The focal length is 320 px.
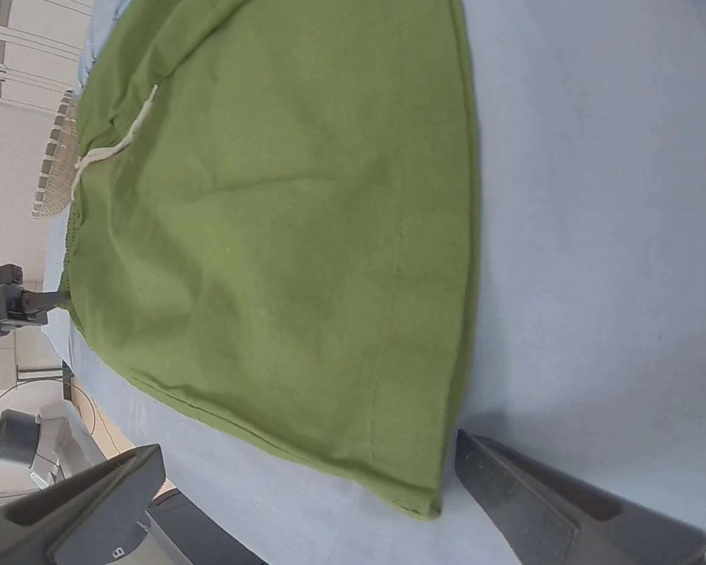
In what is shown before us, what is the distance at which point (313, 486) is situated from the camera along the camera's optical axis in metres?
0.109

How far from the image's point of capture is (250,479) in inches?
5.08

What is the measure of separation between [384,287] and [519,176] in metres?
0.050

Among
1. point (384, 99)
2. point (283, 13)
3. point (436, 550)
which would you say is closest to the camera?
point (436, 550)

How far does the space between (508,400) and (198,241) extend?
0.157 metres

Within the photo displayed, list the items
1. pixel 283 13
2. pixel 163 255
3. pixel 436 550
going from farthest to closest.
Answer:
pixel 163 255 → pixel 283 13 → pixel 436 550

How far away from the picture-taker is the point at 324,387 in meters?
0.104

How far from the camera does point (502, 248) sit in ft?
0.272

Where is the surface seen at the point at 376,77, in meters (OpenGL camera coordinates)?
(0.011, 0.075, -0.106)

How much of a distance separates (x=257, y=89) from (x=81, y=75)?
127.0 cm

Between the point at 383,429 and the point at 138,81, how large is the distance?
1.091 feet

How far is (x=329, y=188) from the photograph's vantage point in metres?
0.111

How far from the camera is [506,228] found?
0.272ft

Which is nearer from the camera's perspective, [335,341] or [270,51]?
[335,341]

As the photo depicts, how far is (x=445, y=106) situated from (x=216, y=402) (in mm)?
156

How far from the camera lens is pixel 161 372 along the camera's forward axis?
0.163 m

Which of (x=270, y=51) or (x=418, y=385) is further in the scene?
(x=270, y=51)

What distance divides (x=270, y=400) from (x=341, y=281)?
0.058m

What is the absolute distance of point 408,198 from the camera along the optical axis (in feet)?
0.315

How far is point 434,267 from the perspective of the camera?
89 millimetres

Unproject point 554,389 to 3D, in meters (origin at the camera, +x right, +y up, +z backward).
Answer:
(0.052, -0.026, -0.072)

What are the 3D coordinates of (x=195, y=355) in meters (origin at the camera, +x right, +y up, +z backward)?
(-0.079, -0.037, -0.145)

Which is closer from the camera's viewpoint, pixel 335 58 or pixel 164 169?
pixel 335 58
